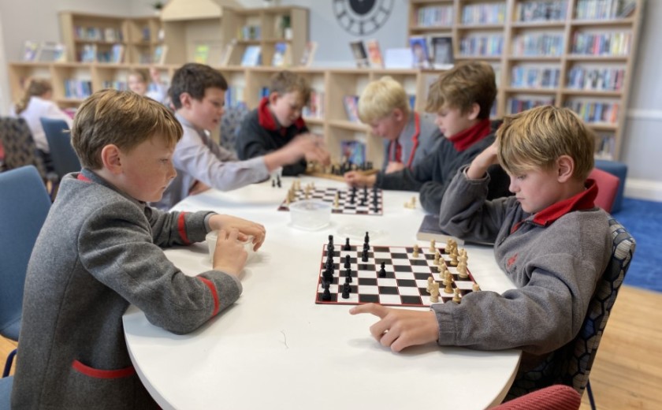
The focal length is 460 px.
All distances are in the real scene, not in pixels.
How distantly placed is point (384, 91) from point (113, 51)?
7.74m

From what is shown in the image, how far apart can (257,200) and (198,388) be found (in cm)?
137

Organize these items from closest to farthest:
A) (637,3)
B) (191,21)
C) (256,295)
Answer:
(256,295), (637,3), (191,21)

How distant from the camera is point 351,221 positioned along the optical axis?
189 cm

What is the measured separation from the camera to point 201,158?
2.19 m

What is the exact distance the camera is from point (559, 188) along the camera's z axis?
48.7 inches

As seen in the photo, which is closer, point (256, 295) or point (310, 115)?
point (256, 295)

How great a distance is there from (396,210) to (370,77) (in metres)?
2.39

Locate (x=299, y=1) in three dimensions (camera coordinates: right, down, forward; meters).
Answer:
(-0.50, -3.16, 7.13)

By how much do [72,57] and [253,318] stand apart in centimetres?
878

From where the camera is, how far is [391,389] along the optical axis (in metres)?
0.86

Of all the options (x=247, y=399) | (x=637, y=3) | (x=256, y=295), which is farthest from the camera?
(x=637, y=3)

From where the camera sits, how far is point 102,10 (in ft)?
28.4

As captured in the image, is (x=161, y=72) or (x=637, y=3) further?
(x=161, y=72)

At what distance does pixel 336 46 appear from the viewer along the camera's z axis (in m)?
6.93

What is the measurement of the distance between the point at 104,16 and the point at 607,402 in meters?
9.42

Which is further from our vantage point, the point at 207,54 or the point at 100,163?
the point at 207,54

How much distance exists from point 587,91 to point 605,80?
250mm

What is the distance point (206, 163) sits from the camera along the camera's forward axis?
7.14ft

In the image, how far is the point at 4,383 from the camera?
129 centimetres

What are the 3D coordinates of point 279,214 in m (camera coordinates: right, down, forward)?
(-0.22, 0.04, 1.95)

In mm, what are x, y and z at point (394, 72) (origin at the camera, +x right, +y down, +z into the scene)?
(535, -1114, 3877)

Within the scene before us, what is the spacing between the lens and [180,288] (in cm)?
102
